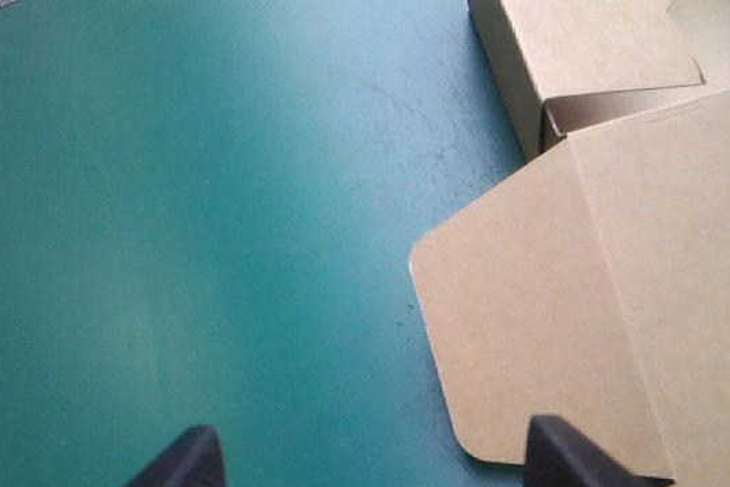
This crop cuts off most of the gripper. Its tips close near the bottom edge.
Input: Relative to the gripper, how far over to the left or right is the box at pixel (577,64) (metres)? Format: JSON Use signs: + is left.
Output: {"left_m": -0.111}
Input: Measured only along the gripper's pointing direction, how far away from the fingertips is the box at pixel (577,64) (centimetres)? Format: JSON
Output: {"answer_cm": 27.2}
